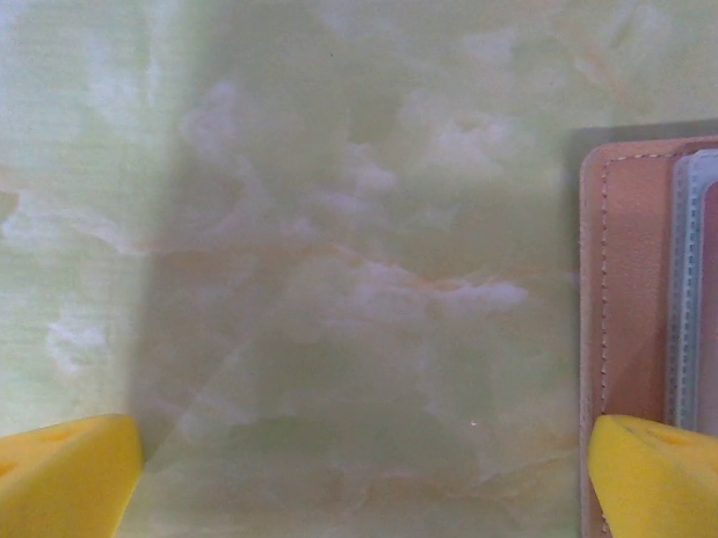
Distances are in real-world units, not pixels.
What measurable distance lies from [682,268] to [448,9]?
0.223ft

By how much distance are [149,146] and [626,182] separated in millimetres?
94

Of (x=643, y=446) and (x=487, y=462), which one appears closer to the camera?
(x=643, y=446)

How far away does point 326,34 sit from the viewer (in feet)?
0.28

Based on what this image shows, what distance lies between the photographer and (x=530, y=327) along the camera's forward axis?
0.09 metres

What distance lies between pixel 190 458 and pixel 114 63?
0.08m

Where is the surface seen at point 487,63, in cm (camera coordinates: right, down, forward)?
(2.5, -4.0, 8.8)

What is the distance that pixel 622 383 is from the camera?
0.308 feet

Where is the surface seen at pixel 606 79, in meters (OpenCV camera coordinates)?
(0.049, -0.038, 0.089)

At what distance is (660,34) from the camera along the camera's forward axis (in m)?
0.09

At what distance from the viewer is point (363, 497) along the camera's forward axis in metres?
0.10

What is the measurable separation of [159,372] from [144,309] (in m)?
0.01

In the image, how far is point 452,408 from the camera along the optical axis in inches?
3.75

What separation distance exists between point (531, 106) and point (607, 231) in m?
0.03

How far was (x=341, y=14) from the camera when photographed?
3.41 inches

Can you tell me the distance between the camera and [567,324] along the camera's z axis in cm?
9.4

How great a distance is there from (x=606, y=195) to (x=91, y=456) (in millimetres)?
107

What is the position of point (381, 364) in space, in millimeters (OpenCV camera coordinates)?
(5, 20, 94)

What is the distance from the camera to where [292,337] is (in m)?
0.09
